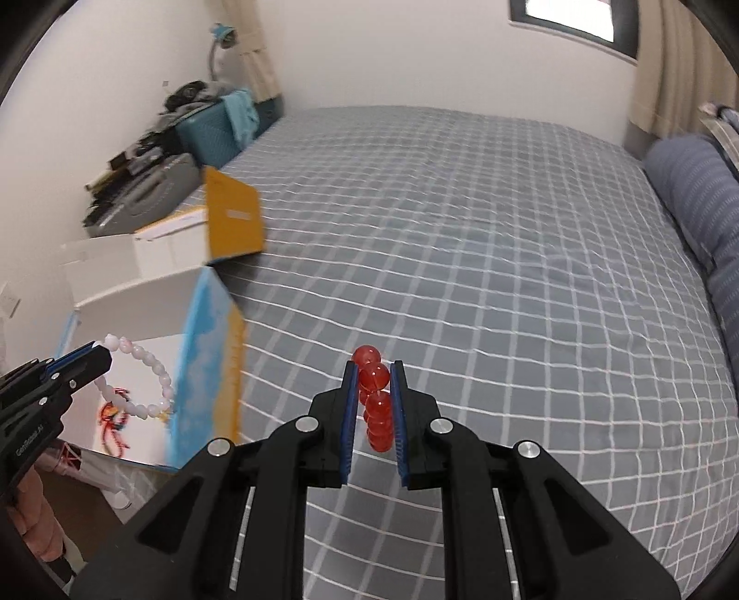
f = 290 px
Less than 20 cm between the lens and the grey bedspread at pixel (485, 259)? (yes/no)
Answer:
no
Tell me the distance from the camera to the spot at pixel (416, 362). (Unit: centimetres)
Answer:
32.7
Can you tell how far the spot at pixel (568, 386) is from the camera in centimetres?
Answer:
27.7
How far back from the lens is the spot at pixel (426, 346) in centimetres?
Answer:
34.0
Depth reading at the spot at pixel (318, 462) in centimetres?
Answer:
6.8
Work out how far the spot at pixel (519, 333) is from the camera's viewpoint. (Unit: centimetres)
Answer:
33.7
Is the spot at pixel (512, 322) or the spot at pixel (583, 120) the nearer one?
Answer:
spot at pixel (512, 322)
